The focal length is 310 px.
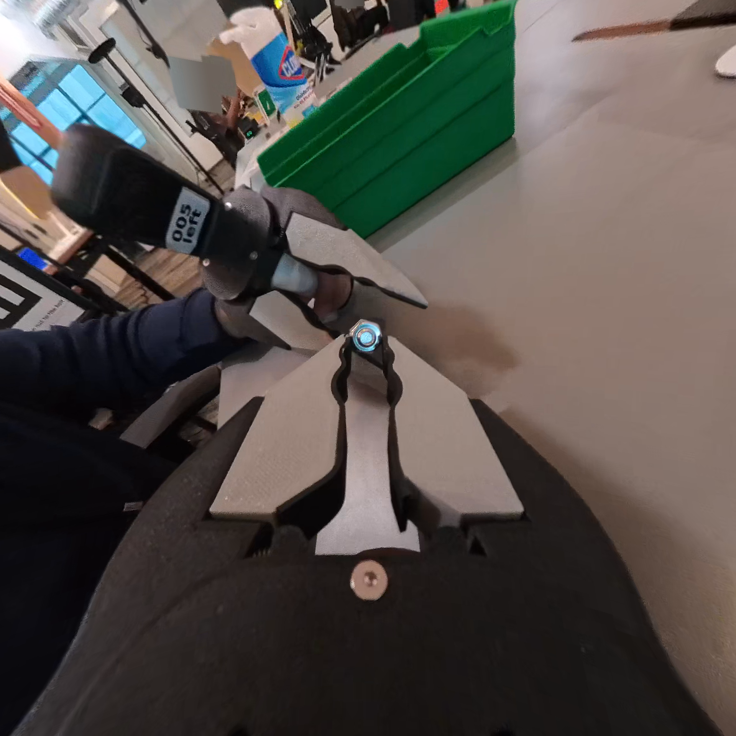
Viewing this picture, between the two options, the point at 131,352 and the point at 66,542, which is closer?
the point at 66,542

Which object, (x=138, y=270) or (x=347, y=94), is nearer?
(x=347, y=94)

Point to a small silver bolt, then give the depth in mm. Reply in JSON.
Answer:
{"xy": [365, 337], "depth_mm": 139}

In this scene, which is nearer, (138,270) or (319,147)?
(319,147)

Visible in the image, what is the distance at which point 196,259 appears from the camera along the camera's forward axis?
3.718 meters

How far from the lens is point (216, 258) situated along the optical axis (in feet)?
0.701

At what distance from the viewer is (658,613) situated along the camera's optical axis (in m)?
0.112

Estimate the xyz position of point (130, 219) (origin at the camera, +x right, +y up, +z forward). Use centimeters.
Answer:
(-12.3, 7.6, 15.9)

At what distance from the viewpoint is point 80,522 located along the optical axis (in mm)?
278

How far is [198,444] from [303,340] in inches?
69.55

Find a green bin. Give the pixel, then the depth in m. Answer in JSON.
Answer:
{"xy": [398, 139], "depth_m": 0.304}

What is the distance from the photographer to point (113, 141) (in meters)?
0.137

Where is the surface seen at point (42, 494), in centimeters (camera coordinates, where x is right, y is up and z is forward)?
(-28.8, -11.2, 27.3)

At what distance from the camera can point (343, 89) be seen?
424 mm

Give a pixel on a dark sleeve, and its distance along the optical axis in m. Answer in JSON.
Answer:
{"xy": [99, 358], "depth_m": 0.382}

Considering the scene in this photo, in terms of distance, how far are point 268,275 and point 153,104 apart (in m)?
6.997

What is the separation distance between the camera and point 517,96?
39.0cm

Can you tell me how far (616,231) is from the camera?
0.209 metres

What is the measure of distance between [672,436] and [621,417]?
0.019 m

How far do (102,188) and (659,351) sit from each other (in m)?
0.280
